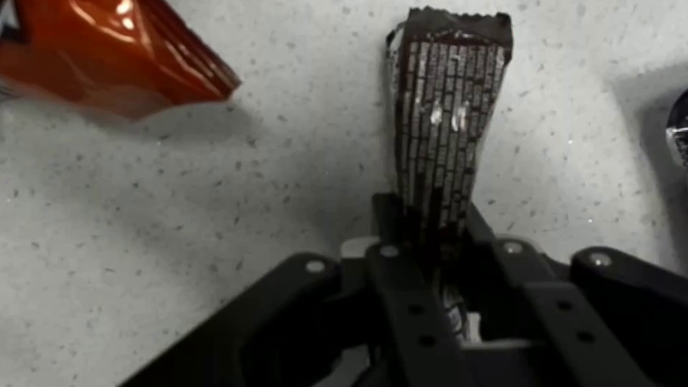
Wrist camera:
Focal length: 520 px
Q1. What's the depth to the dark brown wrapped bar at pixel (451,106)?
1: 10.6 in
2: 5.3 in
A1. 2

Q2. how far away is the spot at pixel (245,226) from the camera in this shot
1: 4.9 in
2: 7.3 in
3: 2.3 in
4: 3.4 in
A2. 2

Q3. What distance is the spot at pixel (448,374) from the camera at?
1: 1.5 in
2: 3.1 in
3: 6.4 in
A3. 2

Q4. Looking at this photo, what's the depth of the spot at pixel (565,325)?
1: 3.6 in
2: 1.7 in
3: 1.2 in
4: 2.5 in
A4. 1

